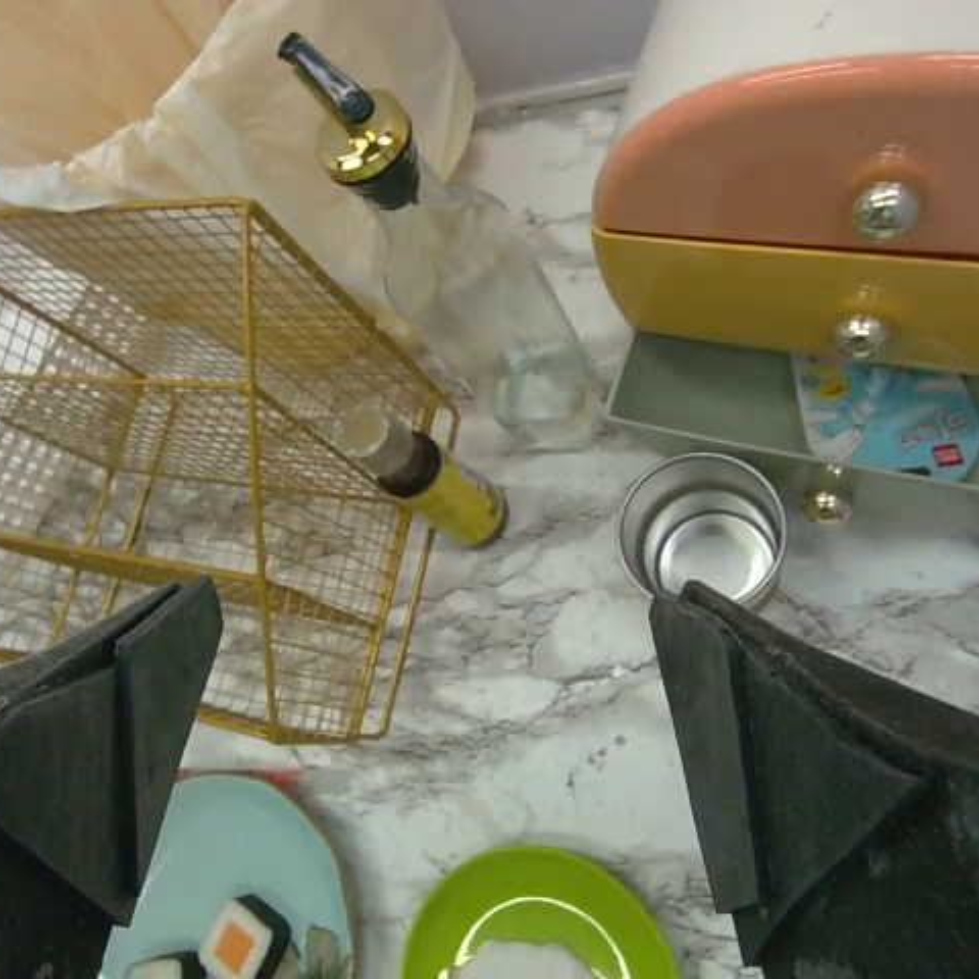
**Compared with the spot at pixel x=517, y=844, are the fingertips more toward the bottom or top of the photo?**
Top

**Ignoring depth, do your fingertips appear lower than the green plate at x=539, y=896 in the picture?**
No

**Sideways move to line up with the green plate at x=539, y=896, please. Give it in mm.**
Right 44 mm

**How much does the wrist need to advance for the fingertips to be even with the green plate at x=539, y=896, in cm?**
About 2.9 cm

